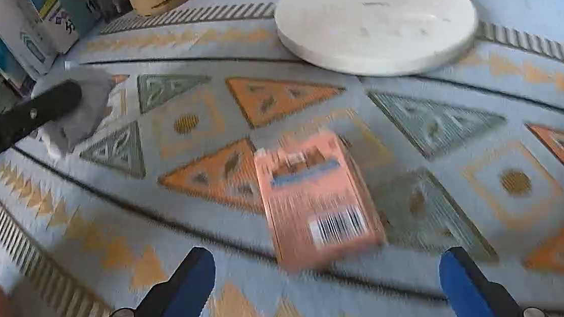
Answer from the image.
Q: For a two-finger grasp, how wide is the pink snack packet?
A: 4.1 centimetres
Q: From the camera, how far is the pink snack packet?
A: 11.8 centimetres
